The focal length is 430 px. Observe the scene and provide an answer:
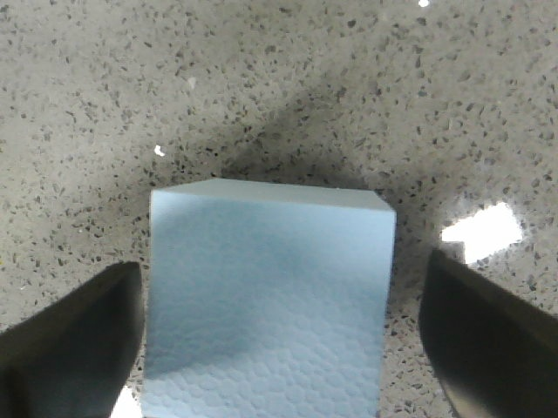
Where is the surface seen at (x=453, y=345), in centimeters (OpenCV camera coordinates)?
(3.7, 3.3, 9.2)

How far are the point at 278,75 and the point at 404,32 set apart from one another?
0.047 metres

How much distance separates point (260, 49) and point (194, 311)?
101 mm

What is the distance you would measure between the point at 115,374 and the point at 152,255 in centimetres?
2.8

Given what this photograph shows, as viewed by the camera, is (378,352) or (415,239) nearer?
(378,352)

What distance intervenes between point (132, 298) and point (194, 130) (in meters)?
0.081

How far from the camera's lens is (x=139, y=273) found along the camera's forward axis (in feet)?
0.360

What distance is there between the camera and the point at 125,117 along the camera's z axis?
6.71 inches

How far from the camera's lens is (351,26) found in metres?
0.157

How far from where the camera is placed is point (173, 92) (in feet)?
0.549

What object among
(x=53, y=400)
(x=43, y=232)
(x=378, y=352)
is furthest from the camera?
(x=43, y=232)

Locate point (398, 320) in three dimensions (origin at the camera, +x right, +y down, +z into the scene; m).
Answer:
(0.044, 0.049, 0.160)

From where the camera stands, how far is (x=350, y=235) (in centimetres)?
10.1

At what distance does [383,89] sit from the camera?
0.156 metres

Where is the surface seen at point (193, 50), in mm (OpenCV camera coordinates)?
(-33, -53, 165)

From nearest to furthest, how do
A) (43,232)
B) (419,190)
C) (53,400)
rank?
(53,400) → (419,190) → (43,232)

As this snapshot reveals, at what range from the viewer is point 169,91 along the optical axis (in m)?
0.167

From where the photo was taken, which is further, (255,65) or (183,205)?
(255,65)

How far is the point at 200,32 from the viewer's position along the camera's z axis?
16.4 cm

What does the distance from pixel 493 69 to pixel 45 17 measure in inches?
6.78

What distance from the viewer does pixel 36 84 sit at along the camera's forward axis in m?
0.175

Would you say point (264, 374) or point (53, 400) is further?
point (264, 374)
